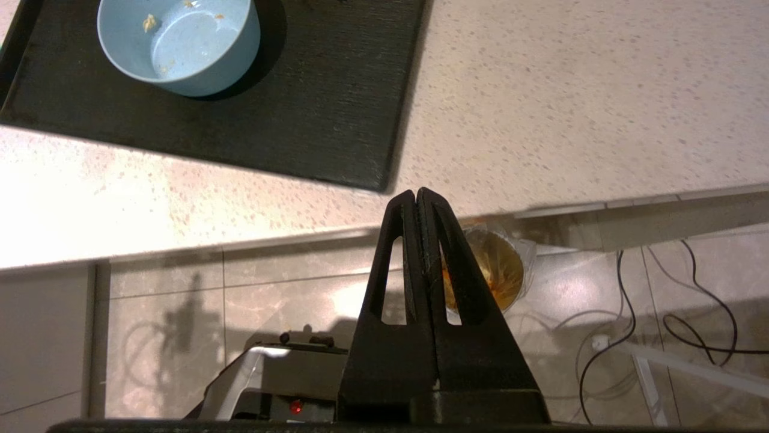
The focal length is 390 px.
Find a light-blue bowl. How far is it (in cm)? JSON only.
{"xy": [180, 44], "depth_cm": 34.3}
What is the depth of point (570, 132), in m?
0.298
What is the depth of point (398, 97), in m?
0.313
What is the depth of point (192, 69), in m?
0.337
